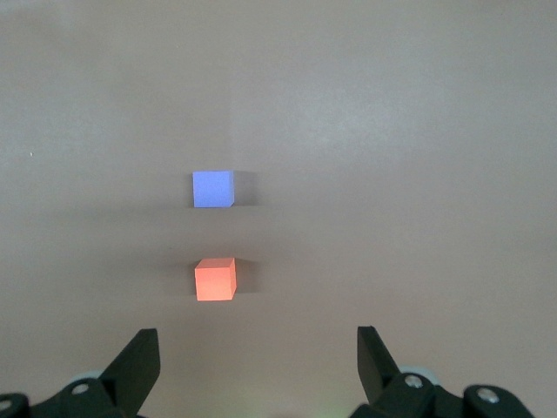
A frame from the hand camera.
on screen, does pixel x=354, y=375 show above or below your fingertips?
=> below
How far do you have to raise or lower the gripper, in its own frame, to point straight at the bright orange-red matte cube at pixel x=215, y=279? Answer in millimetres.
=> 111mm down
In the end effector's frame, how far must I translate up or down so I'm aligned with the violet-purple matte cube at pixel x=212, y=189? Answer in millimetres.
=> 48mm up
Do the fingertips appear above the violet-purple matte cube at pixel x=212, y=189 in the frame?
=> no
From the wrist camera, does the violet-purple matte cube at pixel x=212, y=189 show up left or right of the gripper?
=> left
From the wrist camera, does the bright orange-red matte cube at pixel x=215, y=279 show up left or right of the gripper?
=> left
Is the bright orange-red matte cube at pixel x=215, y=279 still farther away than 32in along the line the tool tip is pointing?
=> no
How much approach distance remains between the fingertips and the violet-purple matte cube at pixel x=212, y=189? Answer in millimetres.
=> 407mm
